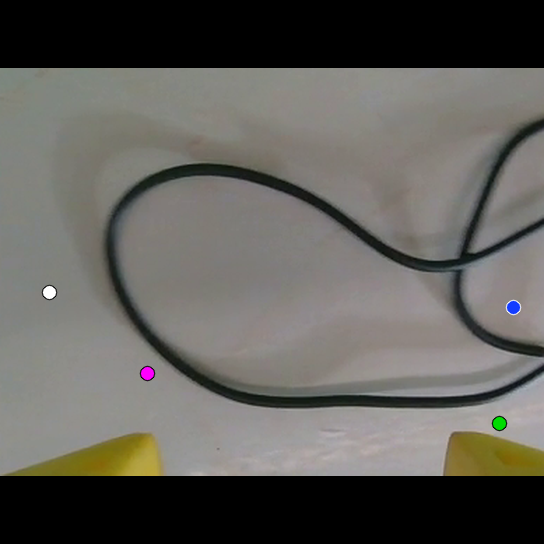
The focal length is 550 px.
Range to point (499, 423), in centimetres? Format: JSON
{"result_cm": 16.3}

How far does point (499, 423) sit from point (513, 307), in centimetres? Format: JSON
{"result_cm": 3.5}

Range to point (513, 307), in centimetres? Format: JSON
{"result_cm": 15.7}

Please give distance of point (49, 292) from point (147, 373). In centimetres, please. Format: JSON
{"result_cm": 3.4}

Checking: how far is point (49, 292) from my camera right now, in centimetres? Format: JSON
{"result_cm": 14.9}

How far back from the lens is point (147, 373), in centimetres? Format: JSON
{"result_cm": 15.4}

